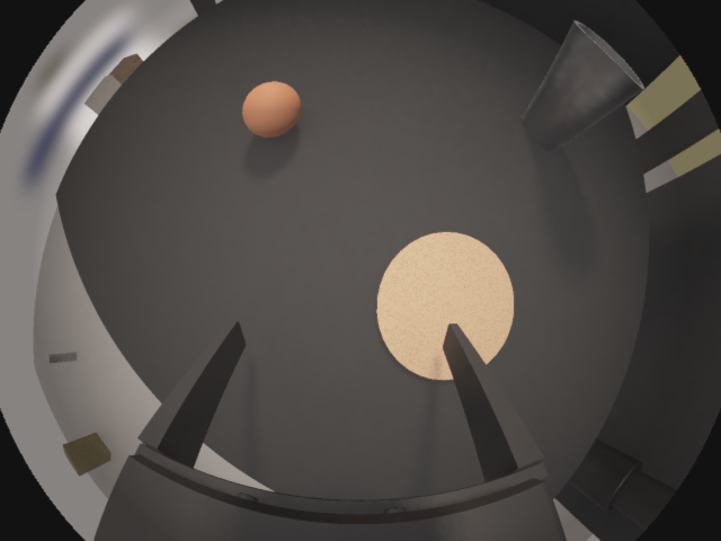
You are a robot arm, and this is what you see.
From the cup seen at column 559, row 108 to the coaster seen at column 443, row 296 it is 0.173 metres.
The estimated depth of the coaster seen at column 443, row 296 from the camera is 0.134 metres.
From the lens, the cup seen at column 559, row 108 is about 0.106 metres away.
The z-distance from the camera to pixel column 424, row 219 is 0.145 metres.
